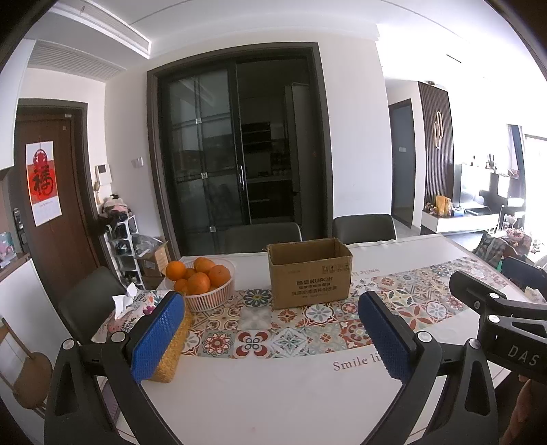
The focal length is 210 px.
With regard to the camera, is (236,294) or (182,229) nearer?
(236,294)

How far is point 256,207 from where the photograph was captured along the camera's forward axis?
106.45 inches

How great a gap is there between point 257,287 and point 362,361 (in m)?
0.436

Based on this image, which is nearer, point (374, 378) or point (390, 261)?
point (374, 378)

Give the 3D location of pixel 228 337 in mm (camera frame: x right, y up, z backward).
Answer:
(-113, -279, -507)

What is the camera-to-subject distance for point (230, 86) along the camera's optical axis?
4.894 feet

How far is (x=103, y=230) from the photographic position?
1.526 m

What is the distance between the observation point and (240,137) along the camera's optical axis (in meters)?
1.648

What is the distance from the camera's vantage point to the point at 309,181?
6.283 ft

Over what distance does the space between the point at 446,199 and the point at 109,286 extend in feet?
11.401

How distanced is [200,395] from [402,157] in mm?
3952

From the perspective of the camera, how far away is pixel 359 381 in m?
0.337

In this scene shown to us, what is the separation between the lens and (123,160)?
159.6 centimetres

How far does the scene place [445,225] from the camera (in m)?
2.162

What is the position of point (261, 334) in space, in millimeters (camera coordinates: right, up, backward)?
(-25, -269, -512)

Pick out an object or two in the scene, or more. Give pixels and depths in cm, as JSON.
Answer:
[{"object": "open brown cardboard box", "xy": [309, 271], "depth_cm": 55.7}]

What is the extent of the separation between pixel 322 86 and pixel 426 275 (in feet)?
5.195

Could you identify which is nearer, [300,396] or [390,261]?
[300,396]
